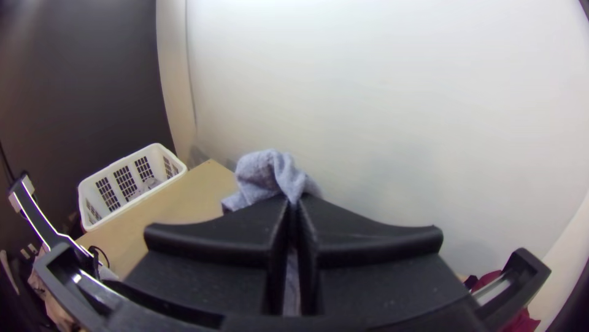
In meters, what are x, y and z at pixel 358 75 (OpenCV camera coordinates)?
(0.167, -0.173, 0.525)

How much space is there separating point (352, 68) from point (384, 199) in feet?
1.338

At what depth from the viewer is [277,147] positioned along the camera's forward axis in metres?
0.814

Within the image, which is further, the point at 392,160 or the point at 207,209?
the point at 207,209

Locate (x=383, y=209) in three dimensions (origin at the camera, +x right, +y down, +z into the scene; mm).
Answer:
(289, 226, 623)

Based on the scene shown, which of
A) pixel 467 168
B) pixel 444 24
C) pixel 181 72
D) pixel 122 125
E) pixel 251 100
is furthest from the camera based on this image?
pixel 122 125

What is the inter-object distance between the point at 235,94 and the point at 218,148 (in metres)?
0.377

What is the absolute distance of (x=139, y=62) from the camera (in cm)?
118.9

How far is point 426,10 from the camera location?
0.345m

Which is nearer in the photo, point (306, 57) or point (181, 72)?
point (306, 57)

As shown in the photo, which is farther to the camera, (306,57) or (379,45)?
(306,57)

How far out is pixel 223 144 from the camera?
3.439 ft

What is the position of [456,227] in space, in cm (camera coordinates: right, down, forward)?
(50.5, 27.2, 47.5)

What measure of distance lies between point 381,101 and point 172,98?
136.9cm

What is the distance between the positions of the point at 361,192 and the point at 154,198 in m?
0.750

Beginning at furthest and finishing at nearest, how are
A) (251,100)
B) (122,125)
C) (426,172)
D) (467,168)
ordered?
(122,125) > (251,100) > (426,172) > (467,168)

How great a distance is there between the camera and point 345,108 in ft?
1.918

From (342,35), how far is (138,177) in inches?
46.34

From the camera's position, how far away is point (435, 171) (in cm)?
47.7

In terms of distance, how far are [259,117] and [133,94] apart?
119.0 centimetres

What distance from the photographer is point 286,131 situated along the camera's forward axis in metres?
0.754

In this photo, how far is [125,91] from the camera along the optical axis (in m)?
1.165

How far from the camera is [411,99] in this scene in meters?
0.460
